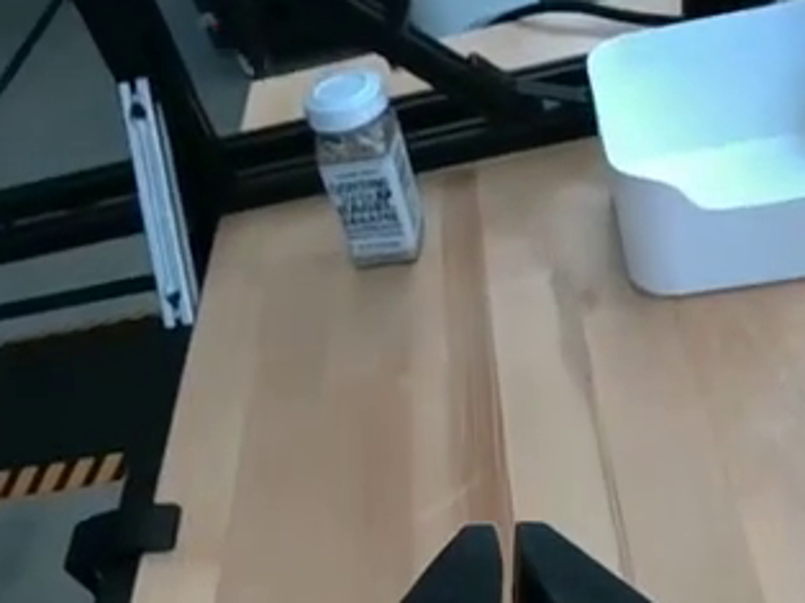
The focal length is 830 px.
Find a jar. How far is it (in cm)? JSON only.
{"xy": [362, 162], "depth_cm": 45.0}
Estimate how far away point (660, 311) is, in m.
0.43
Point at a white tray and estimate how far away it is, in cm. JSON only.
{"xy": [744, 214], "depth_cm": 38.7}
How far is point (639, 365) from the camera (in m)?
0.41
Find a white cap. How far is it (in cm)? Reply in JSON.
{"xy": [347, 101], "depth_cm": 43.0}
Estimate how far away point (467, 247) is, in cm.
50.2
